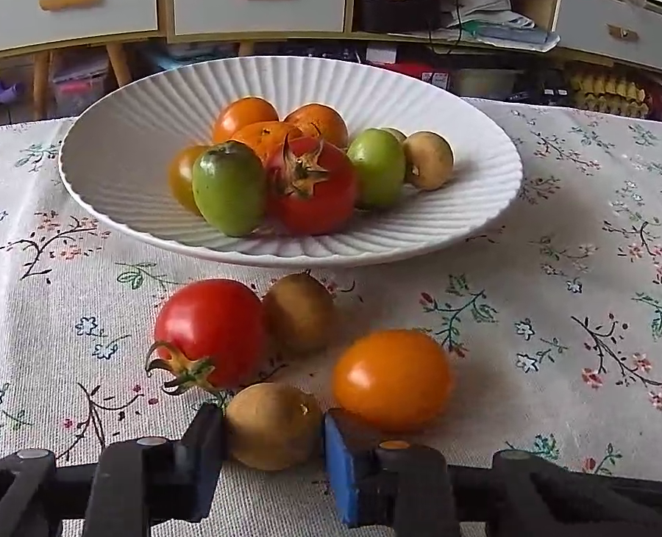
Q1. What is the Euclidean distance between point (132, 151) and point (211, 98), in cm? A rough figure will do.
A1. 7

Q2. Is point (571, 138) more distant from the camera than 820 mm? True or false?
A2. false

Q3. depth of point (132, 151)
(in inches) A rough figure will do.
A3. 10

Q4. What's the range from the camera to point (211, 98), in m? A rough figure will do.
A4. 0.30

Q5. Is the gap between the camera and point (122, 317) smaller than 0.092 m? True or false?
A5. false

